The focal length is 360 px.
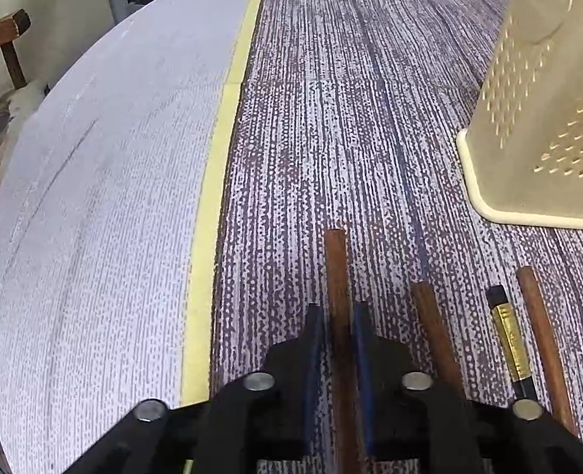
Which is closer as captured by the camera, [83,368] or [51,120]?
[83,368]

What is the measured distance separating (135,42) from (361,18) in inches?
7.49

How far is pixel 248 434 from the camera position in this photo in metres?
0.064

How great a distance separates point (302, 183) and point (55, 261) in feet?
0.420

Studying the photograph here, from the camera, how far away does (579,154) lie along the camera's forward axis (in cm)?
10.8

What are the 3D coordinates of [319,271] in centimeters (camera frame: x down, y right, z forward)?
(1.4, 1.1, 14.2)

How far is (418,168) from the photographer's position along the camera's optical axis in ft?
0.552

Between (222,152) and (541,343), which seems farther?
(222,152)

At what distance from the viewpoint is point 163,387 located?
0.119m

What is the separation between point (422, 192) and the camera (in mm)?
160

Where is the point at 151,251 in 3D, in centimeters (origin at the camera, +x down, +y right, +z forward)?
(0.7, -6.2, 14.9)

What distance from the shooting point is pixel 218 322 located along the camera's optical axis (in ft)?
0.435

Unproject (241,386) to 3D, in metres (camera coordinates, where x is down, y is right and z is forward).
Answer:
(0.035, -0.012, 0.077)

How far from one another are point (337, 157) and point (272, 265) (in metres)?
0.065

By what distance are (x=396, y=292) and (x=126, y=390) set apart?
0.370ft

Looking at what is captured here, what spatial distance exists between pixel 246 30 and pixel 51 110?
0.530 feet

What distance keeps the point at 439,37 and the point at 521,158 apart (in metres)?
0.179

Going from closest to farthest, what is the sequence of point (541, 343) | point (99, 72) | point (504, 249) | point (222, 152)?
point (541, 343)
point (504, 249)
point (222, 152)
point (99, 72)

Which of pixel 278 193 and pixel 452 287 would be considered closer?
pixel 452 287

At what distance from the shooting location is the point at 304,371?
0.279ft

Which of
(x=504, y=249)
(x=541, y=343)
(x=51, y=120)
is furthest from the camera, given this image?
(x=51, y=120)

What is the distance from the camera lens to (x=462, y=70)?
0.709 feet

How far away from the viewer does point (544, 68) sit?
8.8cm
